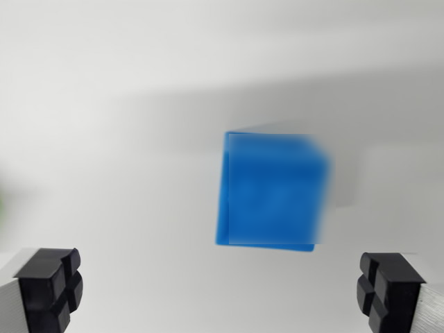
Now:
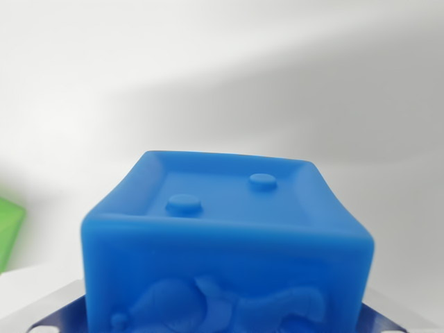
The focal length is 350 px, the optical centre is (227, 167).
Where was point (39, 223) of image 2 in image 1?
[10, 216]
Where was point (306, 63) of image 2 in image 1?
[278, 106]
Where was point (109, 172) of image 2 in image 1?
[84, 178]
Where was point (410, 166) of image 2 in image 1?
[359, 209]
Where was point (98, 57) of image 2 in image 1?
[87, 73]
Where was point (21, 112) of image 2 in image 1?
[7, 111]
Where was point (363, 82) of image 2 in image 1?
[326, 130]
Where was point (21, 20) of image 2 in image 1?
[20, 28]
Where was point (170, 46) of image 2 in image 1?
[156, 73]
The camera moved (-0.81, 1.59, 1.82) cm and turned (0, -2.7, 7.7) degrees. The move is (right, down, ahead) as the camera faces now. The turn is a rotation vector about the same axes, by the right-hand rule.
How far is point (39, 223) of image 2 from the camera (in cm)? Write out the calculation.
Same point in image 1: (10, 216)
Lens distortion: small
Without the rotation = (10, 216) rotated by (0, 2.7, -7.7) degrees = (40, 241)
Shift in y = 241 - 223 = 18 px
Pixels from centre = 241 - 167 = 74 px
Depth = (focal length × move down - pixels from centre × move ahead) / shift = (350 × 1.59 - 74 × 1.82) / 18 = (556.5 - 134.68) / 18 = 421.82 / 18 = 23.4 cm
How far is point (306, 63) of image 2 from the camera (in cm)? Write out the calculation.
Same point in image 1: (278, 106)
Lens distortion: small
Without the rotation = (278, 106) rotated by (0, 2.7, -7.7) degrees = (286, 98)
Shift in y = 98 - 63 = 35 px
Pixels from centre = 98 - 167 = -69 px
Depth = (focal length × move down - pixels from centre × move ahead) / shift = (350 × 1.59 - (-69) × 1.82) / 35 = (556.5 - (-125.58)) / 35 = 682.08 / 35 = 19.5 cm
